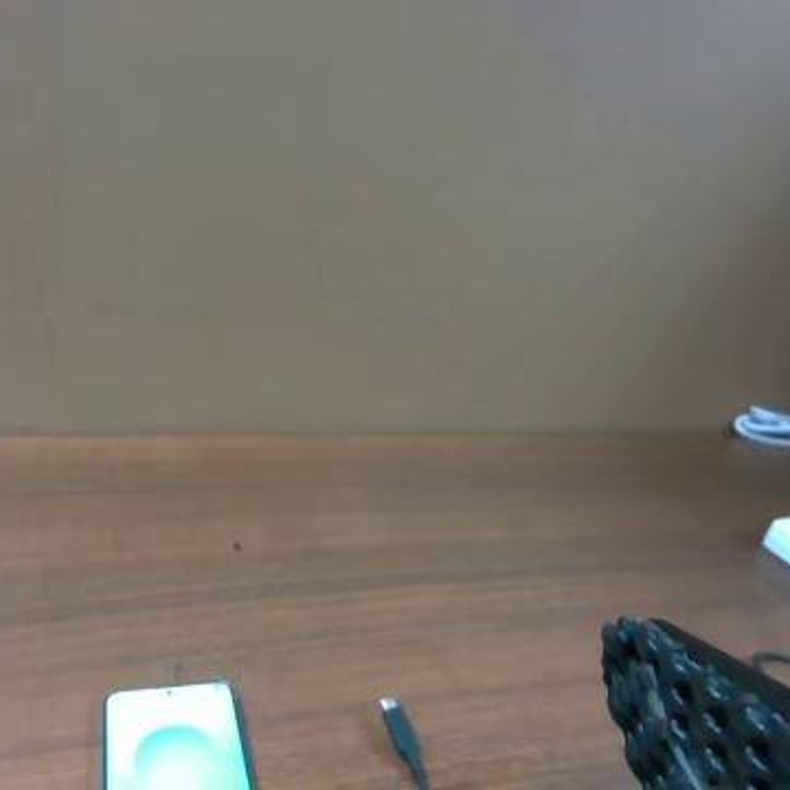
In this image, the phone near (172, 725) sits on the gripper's left.
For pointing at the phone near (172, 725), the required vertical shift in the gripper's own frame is down.
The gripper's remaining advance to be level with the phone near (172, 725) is 18.0 cm.
